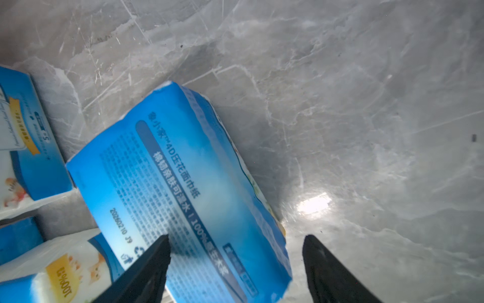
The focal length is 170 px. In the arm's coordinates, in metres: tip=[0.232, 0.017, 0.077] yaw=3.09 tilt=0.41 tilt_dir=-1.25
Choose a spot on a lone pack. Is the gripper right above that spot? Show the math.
Lone pack: pixel (178, 170)
Where the gripper would land: (238, 245)
Offset right in the picture ≈ -0.034 m
Offset up in the picture ≈ 0.038 m
Picture right, in the arm's axes = (cos(yaw), sin(yaw)) = (cos(3.09), sin(3.09)) = (-0.999, 0.052)
Picture up, in the arm's axes = (-sin(yaw), cos(yaw)) = (-0.052, -0.999)
Move = offset right × picture right + offset up × picture up = -0.034 × (-0.999, 0.052) + 0.038 × (-0.052, -0.999) = (0.032, -0.040) m
Goal = tip + move = (0.232, 0.017) + (0.032, -0.040) = (0.264, -0.023) m
Distance to move = √(0.032² + (-0.040)²) = 0.051 m
Lined up (within 0.02 m)? 0.051 ≥ 0.02, so no
